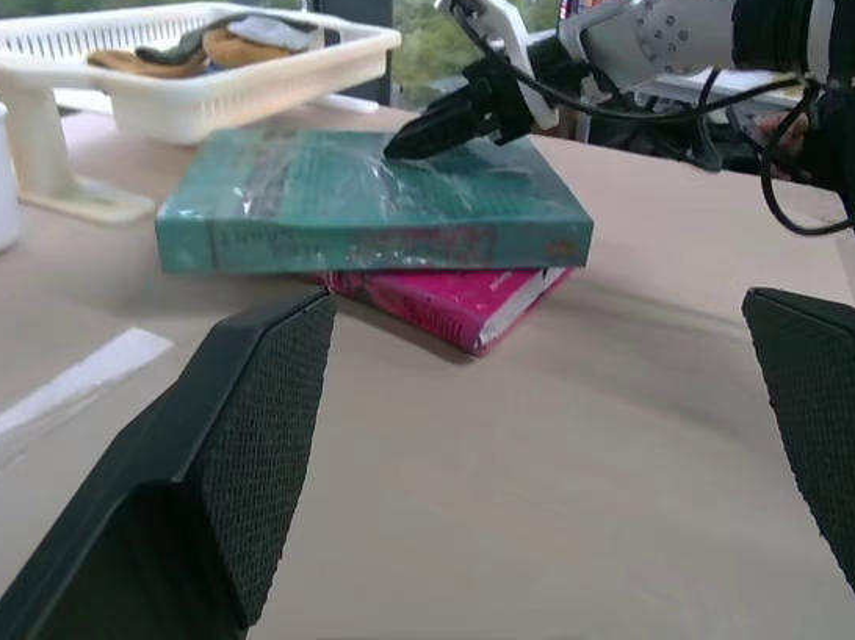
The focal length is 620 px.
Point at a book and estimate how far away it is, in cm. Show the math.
Pixel: (370, 196)
Endpoints: (166, 199), (577, 199)
Size in the image = 577 − 166 = 411 px
Physical size ≈ 23.8 cm
Depth = focal length × physical size ÷ size in the image = 620 × 23.8 ÷ 411 = 35.9 cm
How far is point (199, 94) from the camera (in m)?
0.416
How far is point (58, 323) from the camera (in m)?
0.322
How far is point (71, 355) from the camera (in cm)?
30.1
